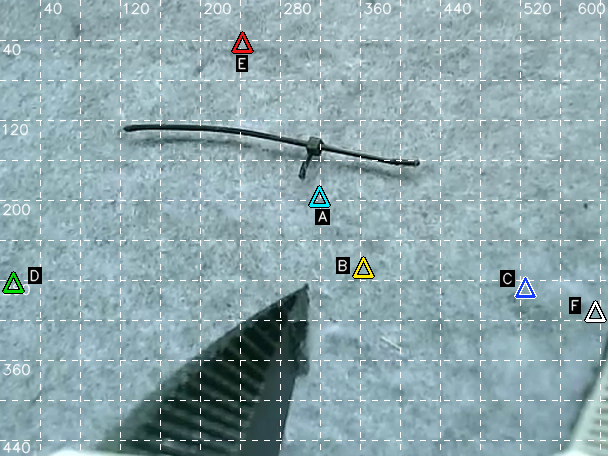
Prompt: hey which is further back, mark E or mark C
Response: Mark E

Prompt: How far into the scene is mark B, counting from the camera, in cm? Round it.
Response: 16 cm

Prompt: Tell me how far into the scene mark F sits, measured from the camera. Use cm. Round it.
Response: 14 cm

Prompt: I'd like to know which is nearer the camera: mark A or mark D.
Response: Mark A

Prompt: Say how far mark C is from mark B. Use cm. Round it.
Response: 5 cm

